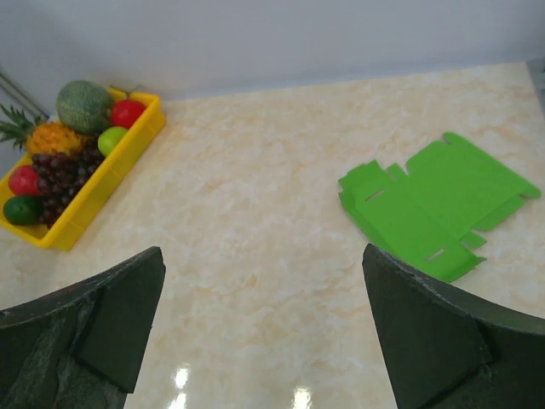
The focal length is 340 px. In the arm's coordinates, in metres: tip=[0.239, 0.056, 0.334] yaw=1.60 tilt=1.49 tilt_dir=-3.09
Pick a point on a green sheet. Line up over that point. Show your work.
Green sheet: pixel (421, 215)
Going straight down, the gripper lands at: (336, 371)
Gap right in the picture ≈ 0.146 m
Gap up in the picture ≈ 0.198 m
Picture right, in the arm's axes = (cos(yaw), sin(yaw)) = (cos(1.60), sin(1.60)) = (-0.029, 1.000)
Picture up, in the arm's axes = (-sin(yaw), cos(yaw)) = (-1.000, -0.029)
Move = gap right × picture right + gap up × picture up = 0.146 × (-0.029, 1.000) + 0.198 × (-1.000, -0.029) = (-0.202, 0.140) m
New position = tip + move = (0.239, 0.056) + (-0.202, 0.140) = (0.037, 0.196) m
Length of the move = √((-0.202)² + 0.140²) = 0.246 m
Lined up before moving (within 0.02 m)? 0.246 ≥ 0.02, so no
